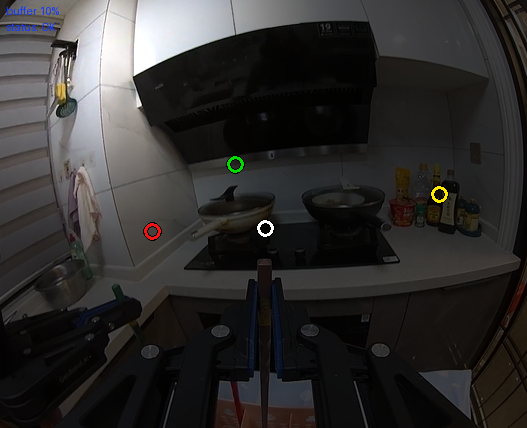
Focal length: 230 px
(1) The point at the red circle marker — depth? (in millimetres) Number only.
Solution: 876
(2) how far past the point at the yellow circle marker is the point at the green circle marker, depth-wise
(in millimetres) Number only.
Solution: 343
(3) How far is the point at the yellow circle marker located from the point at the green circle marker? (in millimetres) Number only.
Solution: 979
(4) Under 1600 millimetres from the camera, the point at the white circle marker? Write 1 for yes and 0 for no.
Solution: 1
